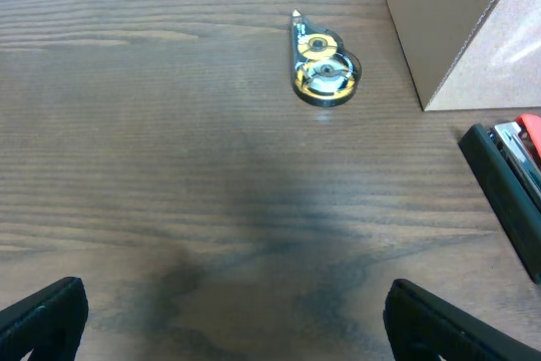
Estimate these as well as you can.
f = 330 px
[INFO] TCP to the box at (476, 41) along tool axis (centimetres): 11.1
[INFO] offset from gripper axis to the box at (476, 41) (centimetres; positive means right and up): [12.6, 6.4]
